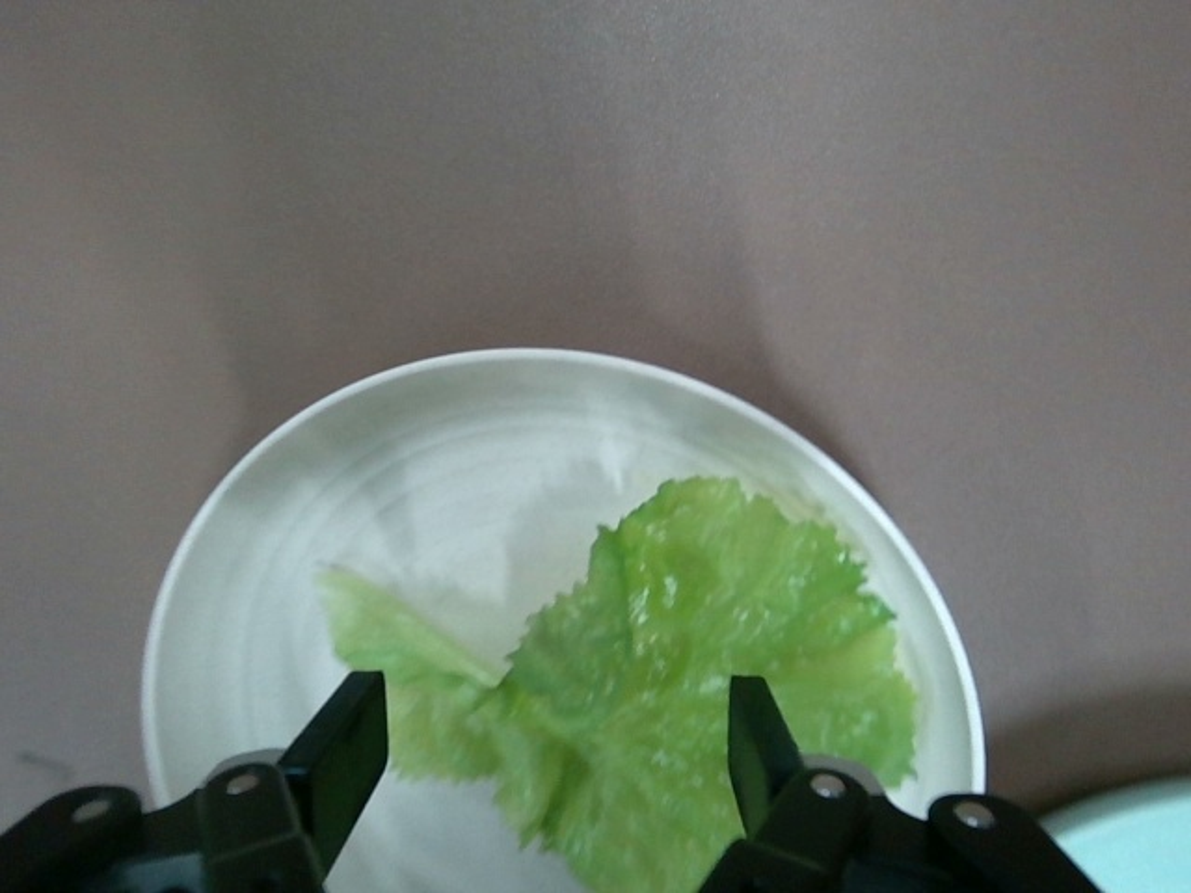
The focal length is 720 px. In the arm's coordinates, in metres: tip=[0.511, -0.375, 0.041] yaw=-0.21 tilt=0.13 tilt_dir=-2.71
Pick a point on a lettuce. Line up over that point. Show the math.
Lettuce: at (598, 735)
Going straight down, the gripper lands at: (573, 673)
Gap right in the picture: about 0.007 m
Gap up in the picture: about -0.016 m
Picture right, in the arm's axes = (cos(yaw), sin(yaw)) = (cos(-0.21), sin(-0.21)) = (0.978, -0.208)
Picture up, in the arm's axes = (-sin(yaw), cos(yaw)) = (0.208, 0.978)
Move = gap right * picture right + gap up * picture up = 0.007 * (0.978, -0.208) + (-0.016) * (0.208, 0.978) = (0.004, -0.017) m
Target = tip + move = (0.511, -0.375) + (0.004, -0.017) = (0.515, -0.392) m
Distance to move = sqrt(0.004^2 + (-0.017)^2) = 0.017 m
Already lined up (within 0.02 m)? 0.017 < 0.02, so yes
